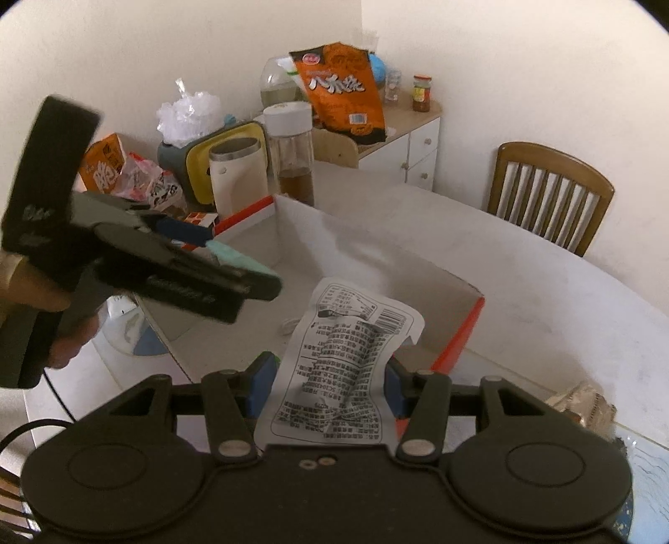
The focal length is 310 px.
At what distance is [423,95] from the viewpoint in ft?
2.957

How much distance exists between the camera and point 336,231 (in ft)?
1.103

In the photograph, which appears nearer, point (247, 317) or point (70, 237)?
point (70, 237)

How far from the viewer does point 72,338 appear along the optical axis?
14.6 cm

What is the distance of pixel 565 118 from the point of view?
67.7 centimetres

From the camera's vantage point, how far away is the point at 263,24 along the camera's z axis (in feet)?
1.994

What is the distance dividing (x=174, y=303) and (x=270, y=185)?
0.527 metres

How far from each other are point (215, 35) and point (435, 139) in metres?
0.822

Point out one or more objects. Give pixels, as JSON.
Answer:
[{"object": "crumpled white printed packet", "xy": [347, 364]}]

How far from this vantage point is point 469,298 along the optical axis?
25.1 cm

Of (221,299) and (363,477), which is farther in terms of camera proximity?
(221,299)

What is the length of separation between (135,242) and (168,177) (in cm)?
40.8

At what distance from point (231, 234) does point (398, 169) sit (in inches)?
25.84

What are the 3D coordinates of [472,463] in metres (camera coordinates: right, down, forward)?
(0.028, 0.035, 0.049)

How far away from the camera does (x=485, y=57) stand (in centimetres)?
72.6

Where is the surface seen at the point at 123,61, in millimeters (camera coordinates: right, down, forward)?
(-416, -456, 404)

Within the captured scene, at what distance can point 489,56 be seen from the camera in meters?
0.715

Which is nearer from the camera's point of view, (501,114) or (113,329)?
(113,329)
